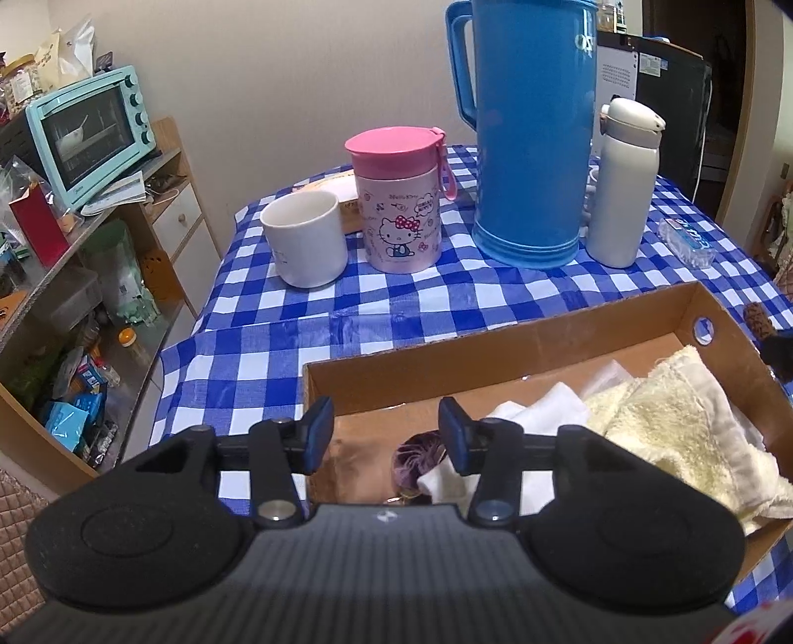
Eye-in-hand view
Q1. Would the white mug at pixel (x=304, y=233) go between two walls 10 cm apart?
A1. Yep

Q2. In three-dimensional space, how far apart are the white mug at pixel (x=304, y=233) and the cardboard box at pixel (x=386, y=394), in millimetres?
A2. 175 mm

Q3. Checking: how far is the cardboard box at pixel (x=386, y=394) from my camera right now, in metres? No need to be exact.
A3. 0.25 m

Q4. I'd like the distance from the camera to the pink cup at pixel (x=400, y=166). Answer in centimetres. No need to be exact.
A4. 31 cm

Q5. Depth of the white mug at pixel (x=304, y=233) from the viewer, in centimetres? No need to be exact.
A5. 34 cm

